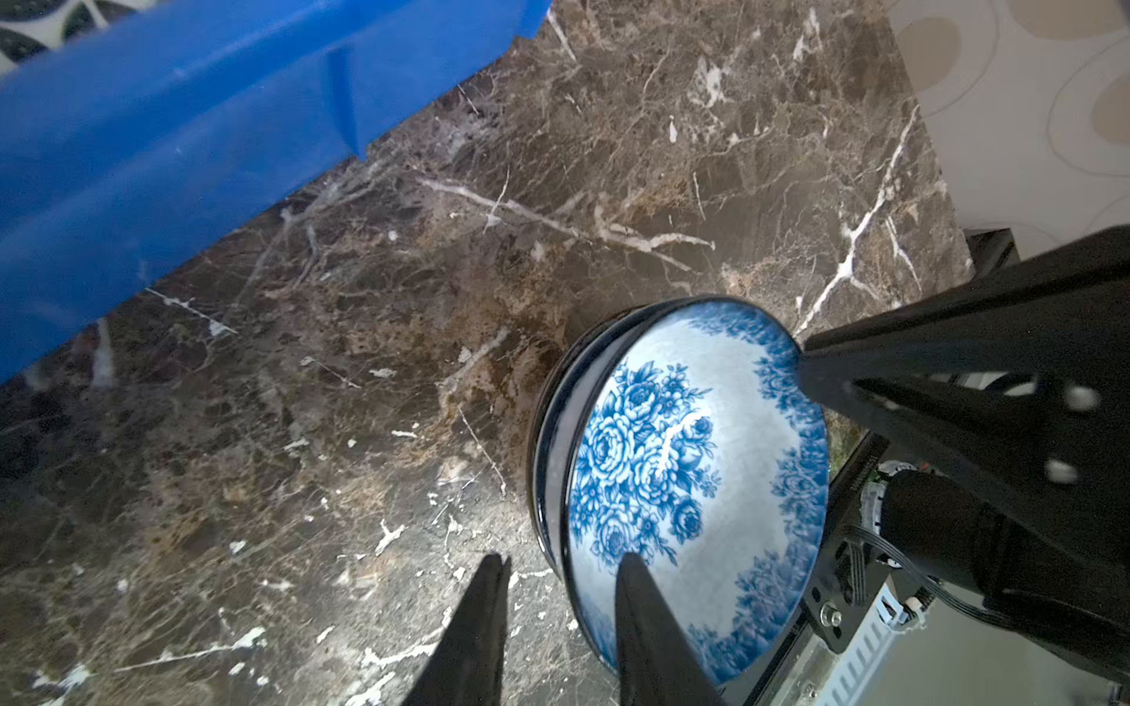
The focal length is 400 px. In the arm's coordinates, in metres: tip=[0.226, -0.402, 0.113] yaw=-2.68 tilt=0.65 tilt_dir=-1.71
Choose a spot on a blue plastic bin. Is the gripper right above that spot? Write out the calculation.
Blue plastic bin: pixel (182, 116)
Going straight down, the gripper lands at: (470, 481)
Error right in the picture ≈ -0.076 m
Error up in the picture ≈ 0.092 m
Picture right, in the arm's axes = (cos(yaw), sin(yaw)) = (cos(-2.68), sin(-2.68)) = (-0.895, -0.445)
Picture up, in the arm's axes = (-sin(yaw), cos(yaw)) = (0.445, -0.895)
Move = error right · picture right + error up · picture up = -0.076 · (-0.895, -0.445) + 0.092 · (0.445, -0.895) = (0.109, -0.049) m
Target = tip + move = (0.226, -0.402) + (0.109, -0.049) = (0.335, -0.451) m
Length of the move = √(0.109² + (-0.049)²) = 0.120 m
Lined up (within 0.02 m)? 0.120 ≥ 0.02, so no
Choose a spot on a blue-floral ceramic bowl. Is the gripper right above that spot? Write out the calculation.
Blue-floral ceramic bowl: pixel (696, 483)
Going straight down, the gripper lands at: (470, 481)
Error right in the picture ≈ 0.089 m
Error up in the picture ≈ 0.001 m
Picture right, in the arm's axes = (cos(yaw), sin(yaw)) = (cos(-2.68), sin(-2.68)) = (-0.895, -0.445)
Picture up, in the arm's axes = (-sin(yaw), cos(yaw)) = (0.445, -0.895)
Move = error right · picture right + error up · picture up = 0.089 · (-0.895, -0.445) + 0.001 · (0.445, -0.895) = (-0.079, -0.041) m
Target = tip + move = (0.226, -0.402) + (-0.079, -0.041) = (0.147, -0.443) m
Length of the move = √((-0.079)² + (-0.041)²) = 0.089 m
Lined up (within 0.02 m)? 0.089 ≥ 0.02, so no
